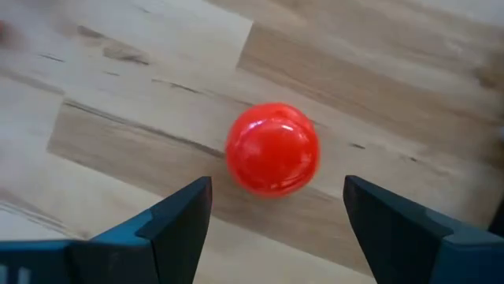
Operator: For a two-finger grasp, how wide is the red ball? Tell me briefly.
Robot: My estimate is 2.1 inches.
